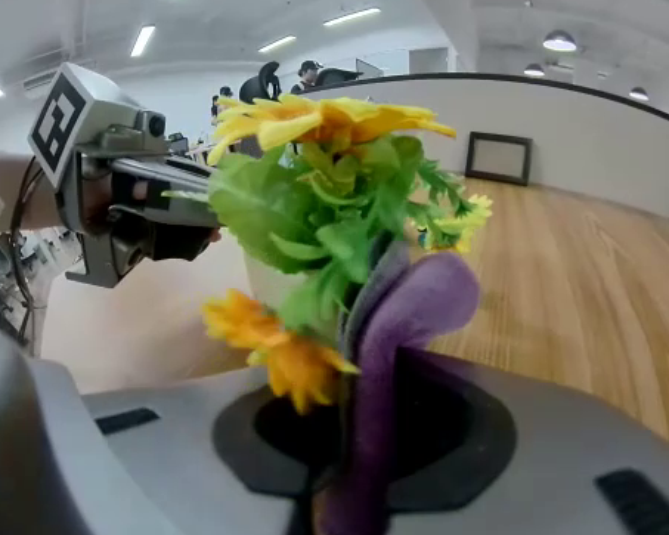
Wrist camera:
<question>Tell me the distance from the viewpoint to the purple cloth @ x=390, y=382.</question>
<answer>Around 92 mm</answer>
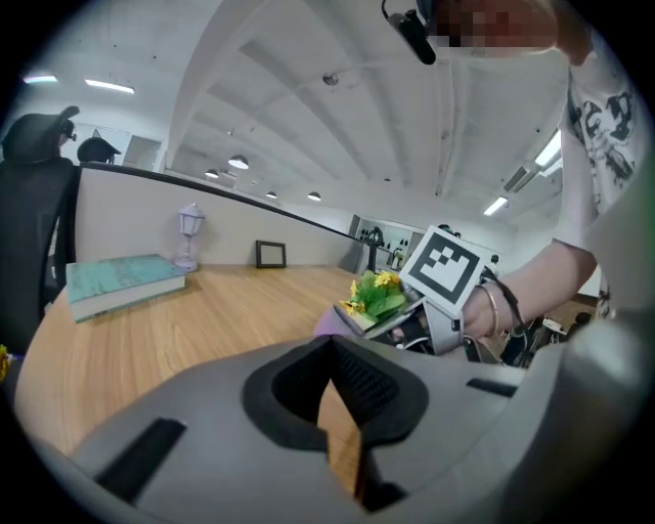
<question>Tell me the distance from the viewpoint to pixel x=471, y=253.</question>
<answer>Around 110 mm</answer>
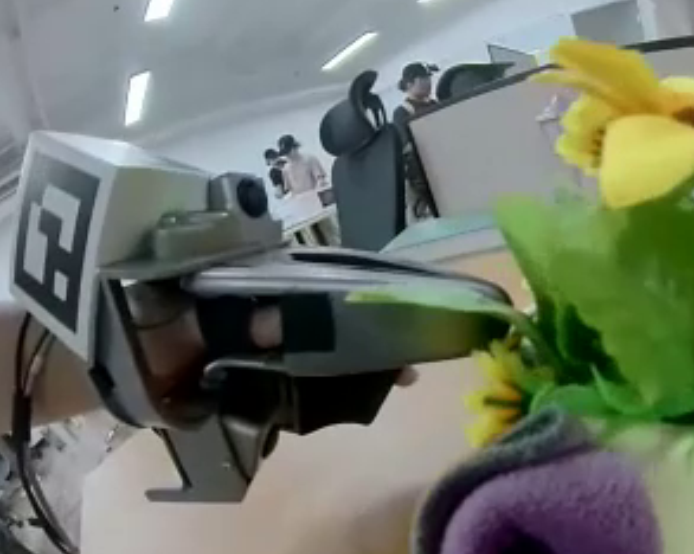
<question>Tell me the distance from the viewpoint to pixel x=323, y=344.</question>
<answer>Around 118 mm</answer>
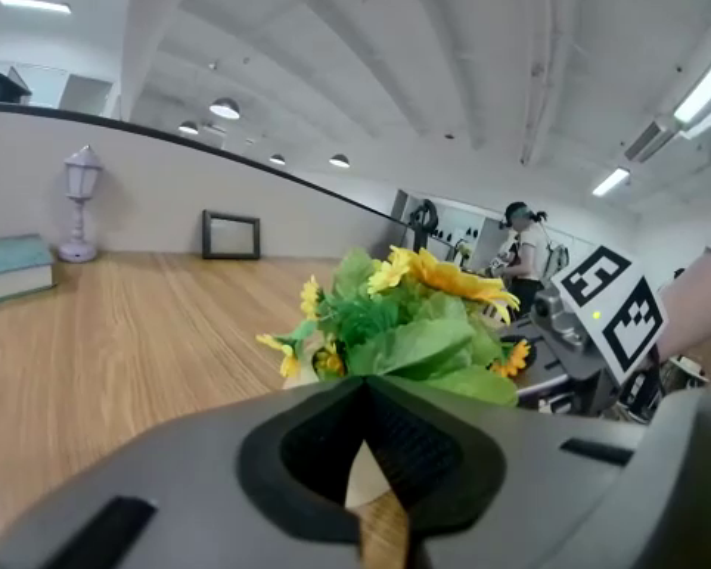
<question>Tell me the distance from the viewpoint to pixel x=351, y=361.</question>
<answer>Around 134 mm</answer>
